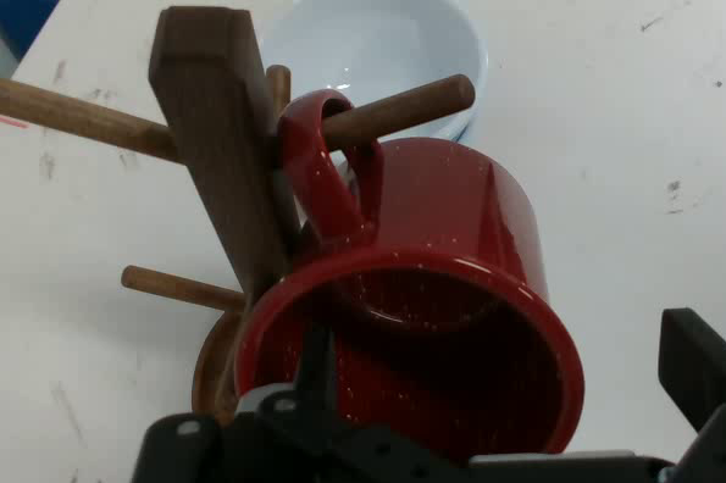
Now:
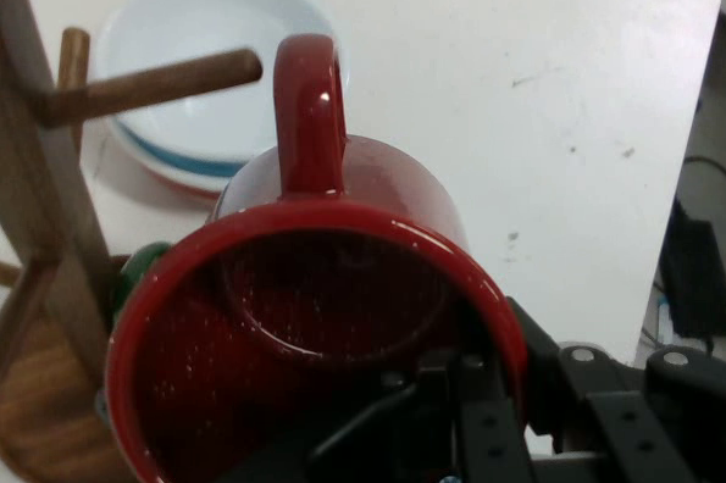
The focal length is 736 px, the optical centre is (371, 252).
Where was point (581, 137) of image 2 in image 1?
[725, 69]
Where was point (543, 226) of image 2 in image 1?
[702, 169]
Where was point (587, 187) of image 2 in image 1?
out of view
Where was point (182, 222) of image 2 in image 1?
hidden
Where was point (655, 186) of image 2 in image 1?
out of view
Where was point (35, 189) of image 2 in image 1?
[265, 225]
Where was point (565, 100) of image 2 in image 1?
[701, 34]
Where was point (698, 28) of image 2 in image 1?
out of view
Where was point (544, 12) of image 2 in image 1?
out of view
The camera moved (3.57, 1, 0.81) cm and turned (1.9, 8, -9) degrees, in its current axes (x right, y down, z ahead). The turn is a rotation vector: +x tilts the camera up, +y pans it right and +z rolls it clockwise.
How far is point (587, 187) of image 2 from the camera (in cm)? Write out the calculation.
Same point in image 1: out of view, so can't triangulate
Depth ≈ 55.8 cm
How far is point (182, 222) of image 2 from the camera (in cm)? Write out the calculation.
Same point in image 1: hidden, so can't triangulate
Depth ≈ 47.2 cm
